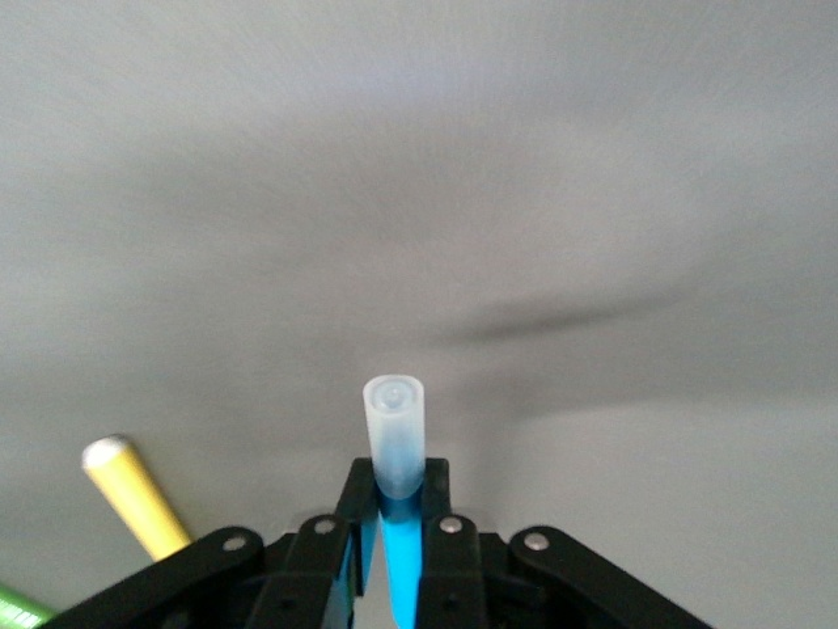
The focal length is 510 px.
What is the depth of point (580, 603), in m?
0.092
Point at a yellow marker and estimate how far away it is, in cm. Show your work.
Pixel: (111, 464)
Opposite edges: (116, 510), (155, 483)
Size in the image = √((155 − 116)² + (510 − 483)²) = 47 px
Real size ≈ 2.3 cm
Distance = focal length × real size / size in the image = 510 × 2.3 / 47 = 25.0 cm
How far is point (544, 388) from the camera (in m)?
0.191
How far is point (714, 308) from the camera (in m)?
0.166
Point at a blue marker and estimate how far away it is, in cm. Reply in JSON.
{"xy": [394, 399], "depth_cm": 13.0}
